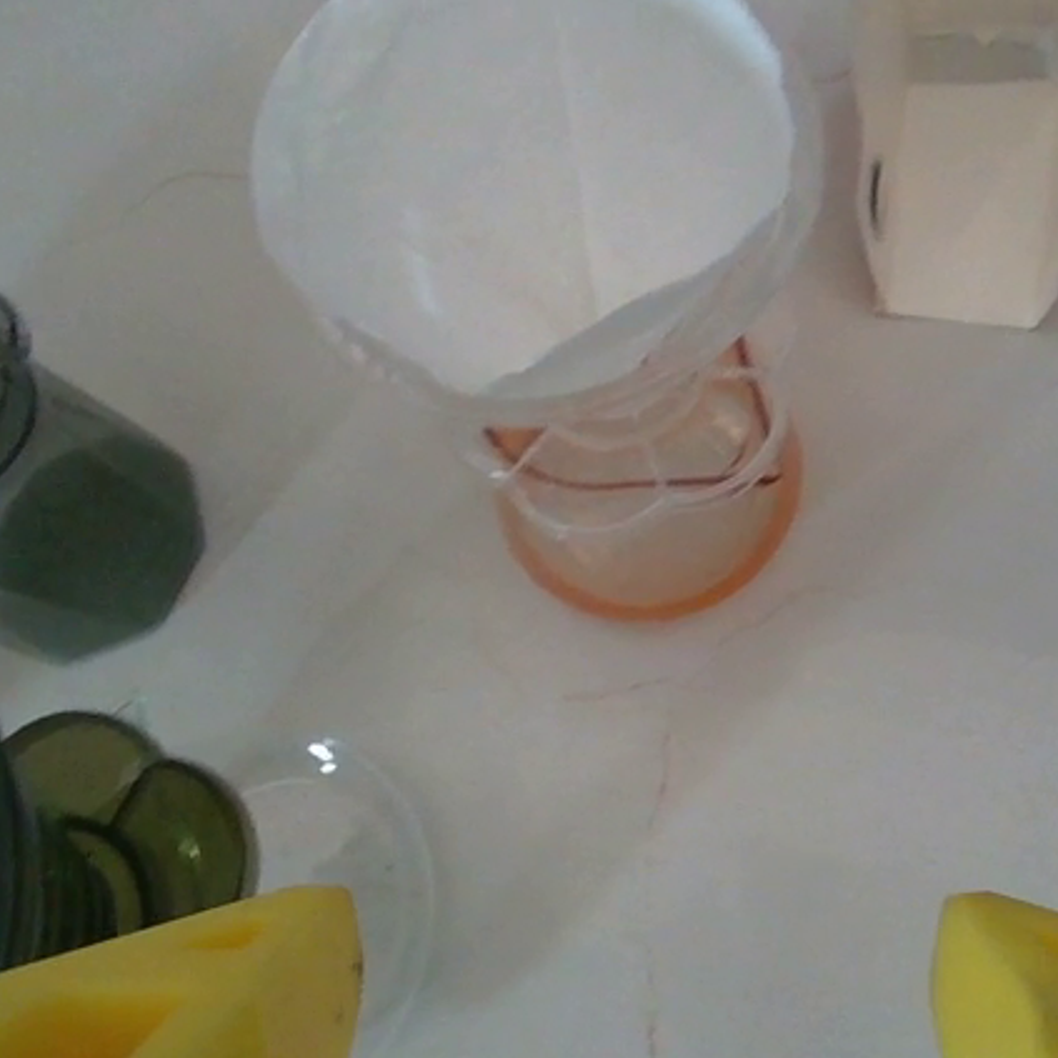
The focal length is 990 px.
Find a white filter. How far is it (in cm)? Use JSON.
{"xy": [506, 181], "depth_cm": 22.1}
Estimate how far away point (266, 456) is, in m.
0.37
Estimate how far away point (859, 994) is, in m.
0.29
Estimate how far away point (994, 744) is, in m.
0.30
